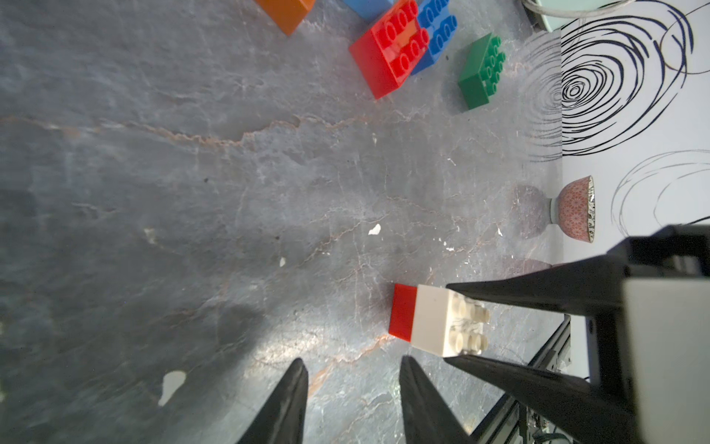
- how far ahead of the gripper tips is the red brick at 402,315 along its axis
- 0.054 m
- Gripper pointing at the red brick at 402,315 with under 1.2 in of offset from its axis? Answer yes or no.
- no
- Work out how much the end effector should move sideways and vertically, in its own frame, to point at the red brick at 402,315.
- right 0.032 m, then down 0.032 m
